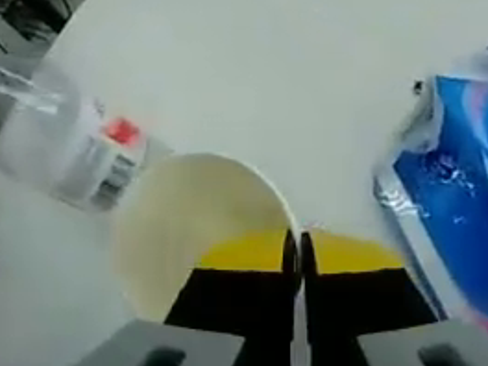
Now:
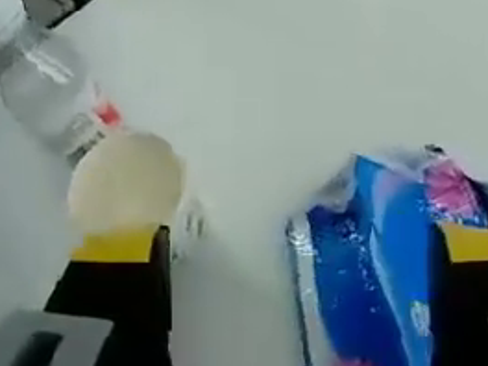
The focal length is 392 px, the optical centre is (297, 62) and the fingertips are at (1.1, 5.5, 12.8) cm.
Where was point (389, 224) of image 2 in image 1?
out of view
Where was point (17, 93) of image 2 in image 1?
[5, 143]
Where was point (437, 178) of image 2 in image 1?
out of view
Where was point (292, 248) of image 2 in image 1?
[389, 211]
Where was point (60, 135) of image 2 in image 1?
[72, 174]
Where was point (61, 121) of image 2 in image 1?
[68, 156]
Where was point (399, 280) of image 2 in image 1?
out of view
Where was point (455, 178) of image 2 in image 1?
out of view
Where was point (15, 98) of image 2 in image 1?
[6, 151]
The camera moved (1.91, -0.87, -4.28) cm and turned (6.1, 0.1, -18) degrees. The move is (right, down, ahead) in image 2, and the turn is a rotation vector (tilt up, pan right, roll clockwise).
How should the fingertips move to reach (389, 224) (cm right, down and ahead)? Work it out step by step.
Match in image 1: out of view, so can't triangulate
Estimated depth ≈ 17.8 cm
Right of the camera ≈ 4.5 cm
Down from the camera ≈ 8.0 cm
From the fingertips = (right, down, depth) − fingertips = (4.5, 8.0, 17.8) − (1.1, 5.5, 12.8) = (3.4, 2.5, 5.0) cm
Would the fingertips close on that exact spot? no
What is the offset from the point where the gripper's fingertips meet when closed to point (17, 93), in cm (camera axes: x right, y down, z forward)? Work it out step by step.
Match in image 1: (5, 143)
Lens distortion: large, but it mostly cancels out here
With the camera's turn undone = (5, 143) rotated by (-6.1, -0.1, 18) degrees = (-18, 90)
Shift in x = -18 − 17 = -35 px
Pixels from centre = -18 − 297 = -315 px
Depth = (focal length × move right − pixels from centre × move ahead) / shift = (392 × 1.91 − (-315) × (-4.28)) / (-35) = (748.72 − 1348.2) / (-35) = -599.48 / (-35) = 17.1 cm
Right of the camera ≈ -15.0 cm
Down from the camera ≈ 1.7 cm
From the fingertips = (right, down, depth) − fingertips = (-15.0, 1.7, 17.1) − (1.1, 5.5, 12.8) = (-16.1, -3.8, 4.3) cm
Would the fingertips close on that exact spot? no
